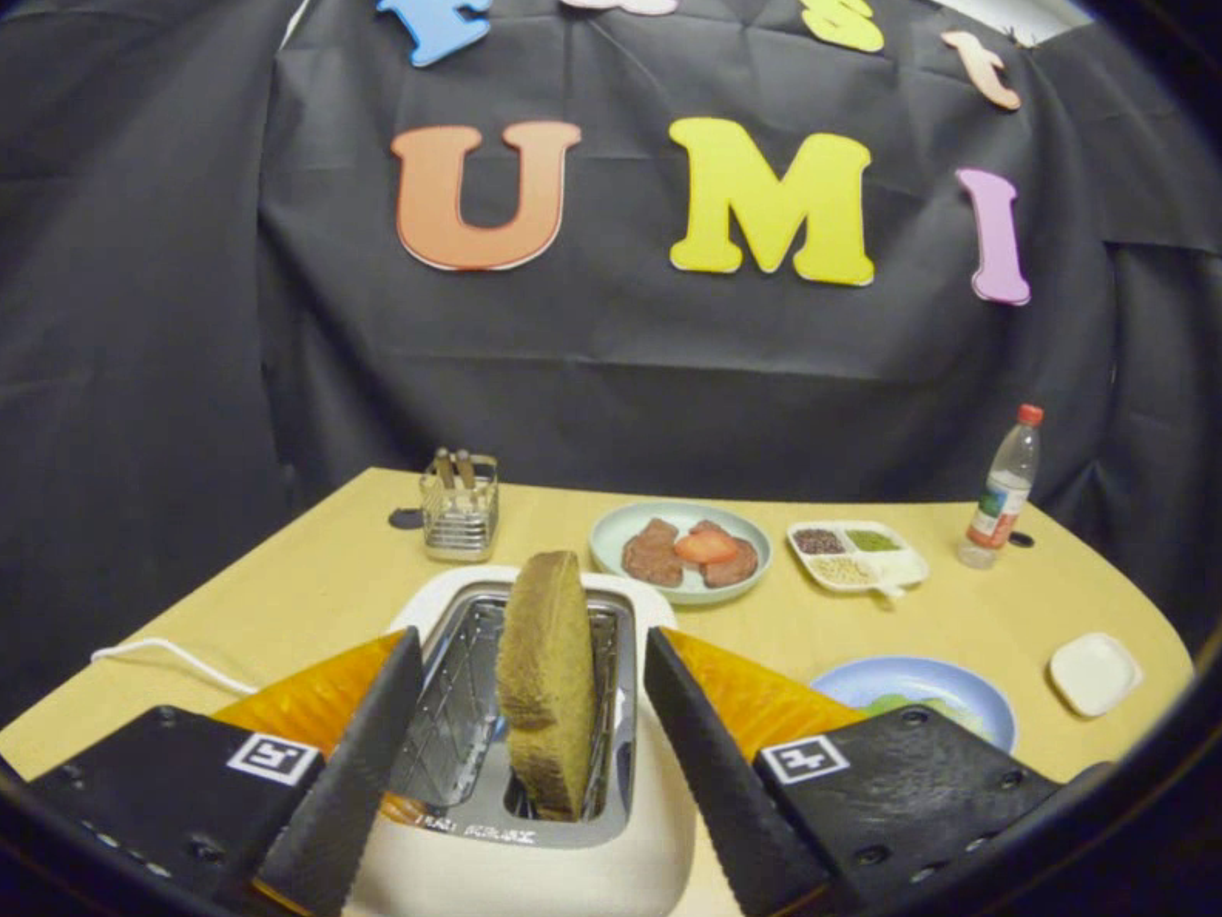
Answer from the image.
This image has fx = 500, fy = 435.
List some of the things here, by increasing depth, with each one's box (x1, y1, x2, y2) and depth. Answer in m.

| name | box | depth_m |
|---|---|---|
| white divided tray | [785, 520, 930, 599] | 0.434 |
| metal utensil holder | [420, 455, 498, 562] | 0.501 |
| brown meat piece | [622, 519, 684, 587] | 0.508 |
| yellow letter | [670, 117, 875, 286] | 0.680 |
| orange letter | [392, 122, 582, 270] | 0.763 |

